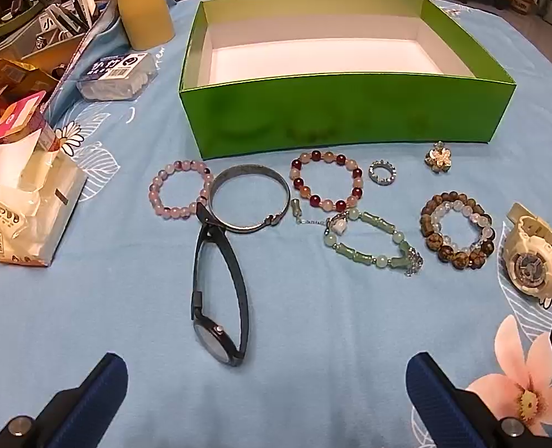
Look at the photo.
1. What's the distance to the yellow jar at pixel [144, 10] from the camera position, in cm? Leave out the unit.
37.1
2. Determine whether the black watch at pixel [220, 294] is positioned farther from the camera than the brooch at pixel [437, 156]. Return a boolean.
False
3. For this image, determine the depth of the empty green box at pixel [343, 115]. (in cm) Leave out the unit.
25.0
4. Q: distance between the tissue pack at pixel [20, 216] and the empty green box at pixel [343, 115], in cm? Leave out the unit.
26.2
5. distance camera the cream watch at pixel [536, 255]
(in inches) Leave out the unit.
7.0
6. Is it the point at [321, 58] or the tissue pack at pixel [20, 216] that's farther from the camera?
point at [321, 58]
